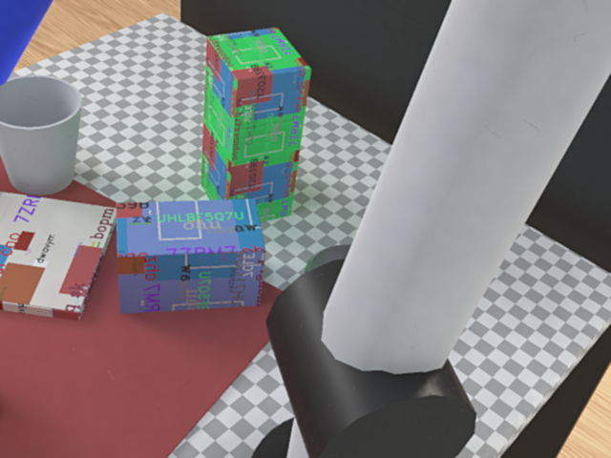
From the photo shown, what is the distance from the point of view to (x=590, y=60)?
34.5 cm

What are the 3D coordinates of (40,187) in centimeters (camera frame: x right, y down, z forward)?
(-26.4, -4.1, 83.9)

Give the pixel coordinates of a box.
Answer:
(189, 255)

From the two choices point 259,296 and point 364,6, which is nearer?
point 259,296

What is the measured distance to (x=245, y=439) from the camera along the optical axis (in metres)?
0.670

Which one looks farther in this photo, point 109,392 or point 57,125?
point 57,125

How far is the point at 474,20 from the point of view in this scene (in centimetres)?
35.3

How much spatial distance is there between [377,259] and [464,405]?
0.357 feet

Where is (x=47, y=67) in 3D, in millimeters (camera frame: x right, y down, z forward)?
(-313, -196, 1021)

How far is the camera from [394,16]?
0.947 metres

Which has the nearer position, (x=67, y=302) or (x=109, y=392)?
(x=109, y=392)

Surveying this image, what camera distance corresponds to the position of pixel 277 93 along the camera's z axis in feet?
2.477

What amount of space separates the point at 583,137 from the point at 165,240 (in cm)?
43.9

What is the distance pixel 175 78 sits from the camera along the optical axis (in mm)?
1035

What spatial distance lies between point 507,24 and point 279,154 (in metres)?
0.477

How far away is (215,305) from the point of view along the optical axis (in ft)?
2.496

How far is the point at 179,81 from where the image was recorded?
103.1 cm

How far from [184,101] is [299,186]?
0.196 metres
